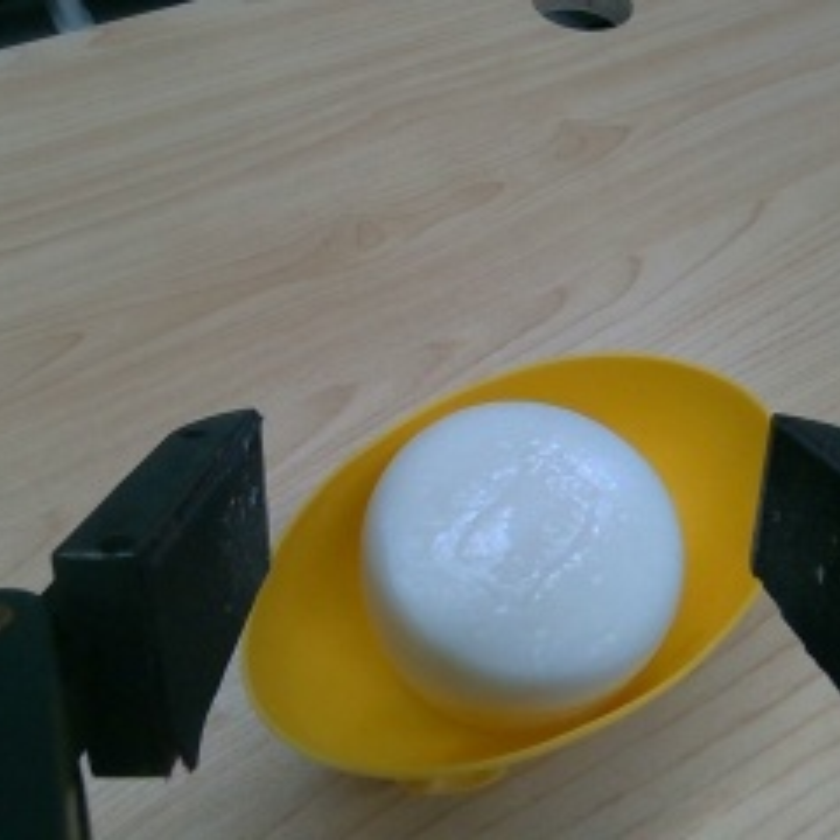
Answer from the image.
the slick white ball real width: 0.06 meters
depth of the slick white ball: 0.14 meters
